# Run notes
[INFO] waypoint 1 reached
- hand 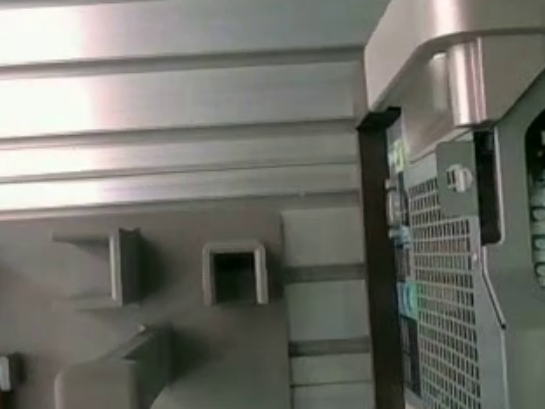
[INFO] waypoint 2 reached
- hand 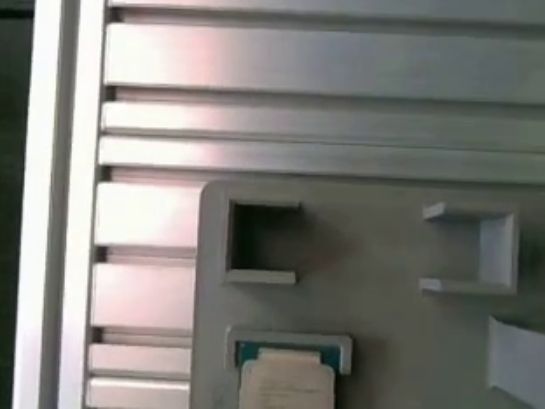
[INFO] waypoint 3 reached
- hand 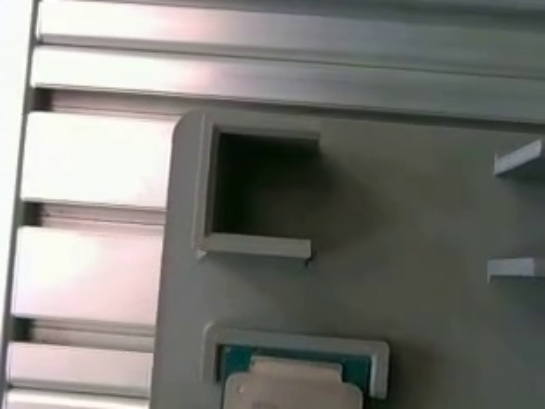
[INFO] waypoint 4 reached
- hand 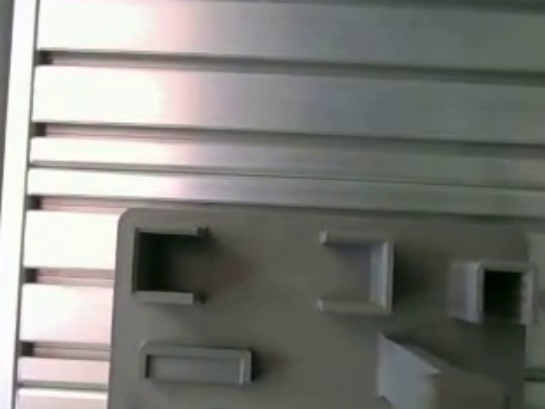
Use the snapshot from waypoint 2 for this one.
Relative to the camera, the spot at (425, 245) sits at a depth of 13 inches.
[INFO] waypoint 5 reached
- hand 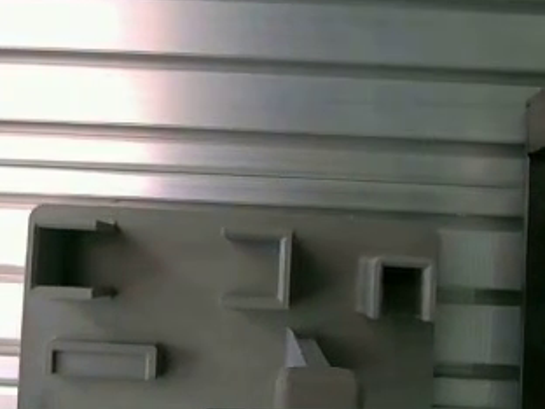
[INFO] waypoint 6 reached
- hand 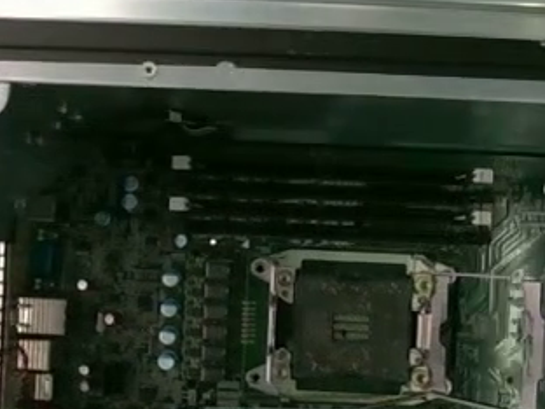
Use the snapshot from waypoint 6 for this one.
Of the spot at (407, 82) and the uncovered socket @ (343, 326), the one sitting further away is the uncovered socket @ (343, 326).
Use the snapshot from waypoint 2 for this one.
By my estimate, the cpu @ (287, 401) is 12 inches from the camera.
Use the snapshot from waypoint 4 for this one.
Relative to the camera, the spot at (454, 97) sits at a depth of 15 inches.
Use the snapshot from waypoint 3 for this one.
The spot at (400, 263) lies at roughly 9 inches from the camera.
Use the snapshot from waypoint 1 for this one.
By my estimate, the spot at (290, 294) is 15 inches from the camera.
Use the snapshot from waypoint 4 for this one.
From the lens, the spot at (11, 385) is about 14 inches away.
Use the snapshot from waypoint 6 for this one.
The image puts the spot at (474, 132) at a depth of 12 inches.
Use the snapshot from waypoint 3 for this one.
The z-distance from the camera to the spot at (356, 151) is 9 inches.
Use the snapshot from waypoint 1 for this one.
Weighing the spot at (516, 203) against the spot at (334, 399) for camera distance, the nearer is the spot at (516, 203).
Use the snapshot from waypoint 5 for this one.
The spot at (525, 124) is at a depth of 15 inches.
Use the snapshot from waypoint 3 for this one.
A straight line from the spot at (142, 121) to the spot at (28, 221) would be 2 inches long.
